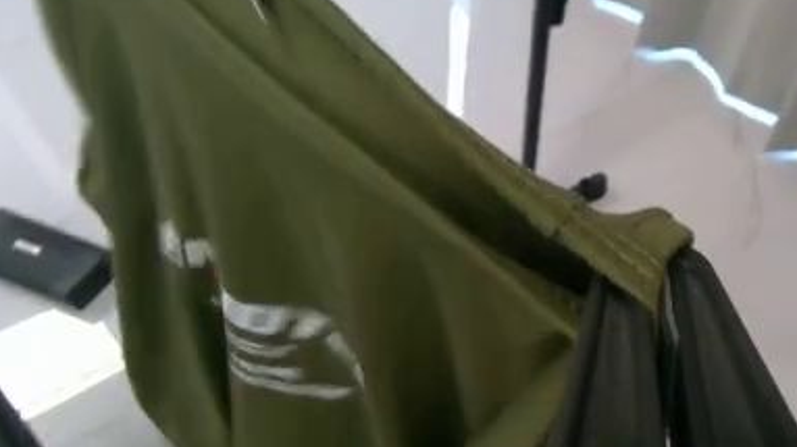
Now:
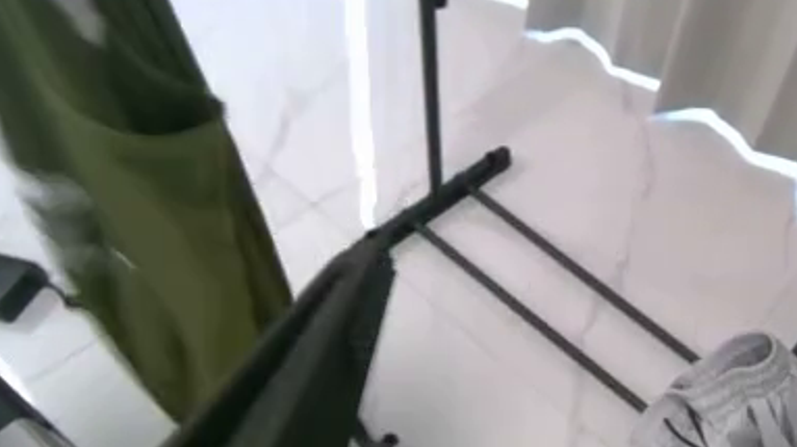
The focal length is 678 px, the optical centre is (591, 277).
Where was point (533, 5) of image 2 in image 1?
[648, 21]
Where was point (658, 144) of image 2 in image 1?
[767, 184]
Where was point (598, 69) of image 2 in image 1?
[709, 96]
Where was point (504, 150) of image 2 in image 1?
[601, 177]
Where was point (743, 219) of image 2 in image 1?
out of view
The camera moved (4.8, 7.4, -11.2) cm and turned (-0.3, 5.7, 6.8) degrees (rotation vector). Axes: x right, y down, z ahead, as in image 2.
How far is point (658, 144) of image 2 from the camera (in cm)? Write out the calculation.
Match in image 1: (767, 184)
Lens distortion: small
Without the rotation = (767, 184) rotated by (0.3, -5.7, -6.8) degrees = (685, 166)
Parallax in x = 685 - 658 = 27 px
Pixels from centre = 685 - 591 = 94 px
Depth = (focal length * move right - pixels from centre * move ahead) / parallax = (678 * 4.8 - 94 * (-11.2)) / 27 = (3254.4 - (-1052.8)) / 27 = 4307.2 / 27 = 159.5 cm
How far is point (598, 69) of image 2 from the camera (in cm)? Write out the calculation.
Match in image 1: (709, 96)
Lens distortion: small
Without the rotation = (709, 96) rotated by (0.3, -5.7, -6.8) degrees = (619, 86)
Parallax in x = 619 - 598 = 21 px
Pixels from centre = 619 - 591 = 28 px
Depth = (focal length * move right - pixels from centre * move ahead) / parallax = (678 * 4.8 - 28 * (-11.2)) / 21 = (3254.4 - (-313.6)) / 21 = 3568 / 21 = 169.9 cm
